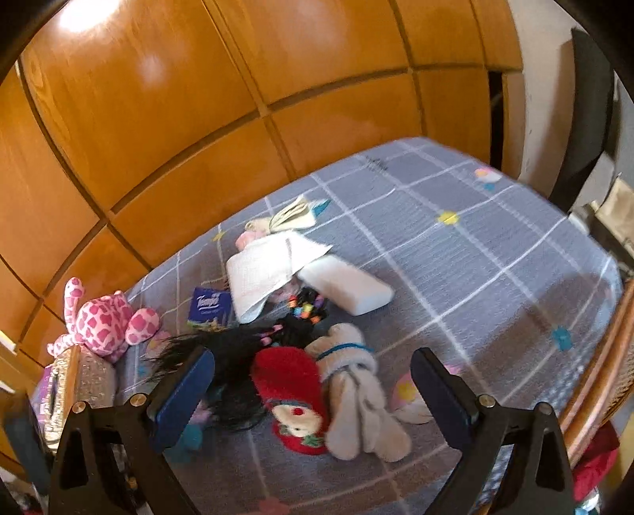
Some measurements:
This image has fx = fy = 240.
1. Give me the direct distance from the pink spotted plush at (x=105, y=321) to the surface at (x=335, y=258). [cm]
36.4
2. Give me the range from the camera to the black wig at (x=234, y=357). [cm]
19.4
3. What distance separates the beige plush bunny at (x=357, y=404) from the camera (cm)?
15.4
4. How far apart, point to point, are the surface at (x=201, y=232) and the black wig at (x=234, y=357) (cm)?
37.8
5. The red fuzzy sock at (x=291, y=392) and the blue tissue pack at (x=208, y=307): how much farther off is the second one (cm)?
11.8
